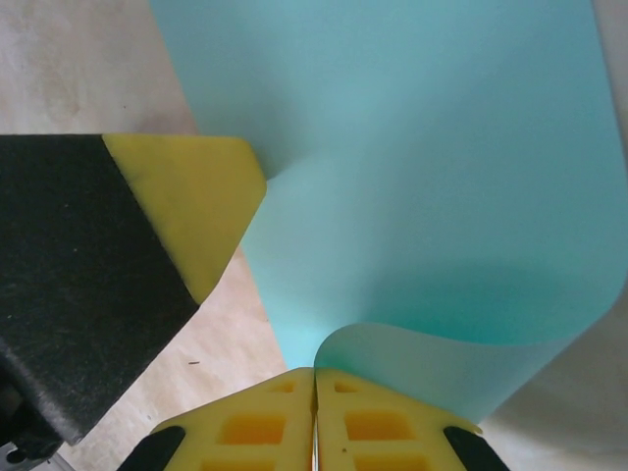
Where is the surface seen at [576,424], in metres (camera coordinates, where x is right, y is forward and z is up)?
(0.052, 0.076, -0.037)

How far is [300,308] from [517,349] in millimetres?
59

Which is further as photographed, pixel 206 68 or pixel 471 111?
pixel 206 68

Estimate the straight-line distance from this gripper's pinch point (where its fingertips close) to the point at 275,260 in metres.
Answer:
0.039

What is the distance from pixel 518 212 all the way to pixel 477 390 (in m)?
0.041

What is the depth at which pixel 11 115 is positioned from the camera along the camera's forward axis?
0.212 metres

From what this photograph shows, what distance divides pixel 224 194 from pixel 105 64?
9.2 cm

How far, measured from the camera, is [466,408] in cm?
8.8

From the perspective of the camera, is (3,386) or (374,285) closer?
(3,386)

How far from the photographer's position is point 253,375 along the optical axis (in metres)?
0.143

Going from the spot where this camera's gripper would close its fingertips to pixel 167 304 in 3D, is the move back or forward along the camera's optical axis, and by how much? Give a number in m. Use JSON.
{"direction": "back", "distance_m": 0.025}

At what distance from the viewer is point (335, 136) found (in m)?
0.090

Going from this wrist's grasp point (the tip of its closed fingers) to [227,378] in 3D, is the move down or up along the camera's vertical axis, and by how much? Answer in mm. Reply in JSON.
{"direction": "down", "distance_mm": 21}

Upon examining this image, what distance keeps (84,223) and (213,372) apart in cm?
11.9

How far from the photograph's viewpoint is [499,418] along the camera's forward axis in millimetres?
86

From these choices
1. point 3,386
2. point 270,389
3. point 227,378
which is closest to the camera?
point 3,386

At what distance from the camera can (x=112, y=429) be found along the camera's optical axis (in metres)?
0.292

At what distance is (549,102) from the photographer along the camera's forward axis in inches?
2.47

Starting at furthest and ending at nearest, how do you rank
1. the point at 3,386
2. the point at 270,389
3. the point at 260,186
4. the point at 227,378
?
the point at 227,378 → the point at 260,186 → the point at 270,389 → the point at 3,386

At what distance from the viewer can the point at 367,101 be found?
82mm

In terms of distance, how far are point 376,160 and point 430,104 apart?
0.016 meters

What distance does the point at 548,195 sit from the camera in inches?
2.64

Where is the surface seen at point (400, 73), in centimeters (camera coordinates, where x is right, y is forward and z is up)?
(1.7, 7.6, 3.3)

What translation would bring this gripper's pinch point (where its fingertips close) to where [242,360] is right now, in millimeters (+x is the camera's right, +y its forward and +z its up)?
(-27, 51, -10)

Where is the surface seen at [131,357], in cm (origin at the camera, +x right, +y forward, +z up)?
(-2.9, 6.2, -1.9)

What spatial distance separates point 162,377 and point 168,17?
0.540 ft

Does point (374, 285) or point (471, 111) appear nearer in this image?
point (471, 111)
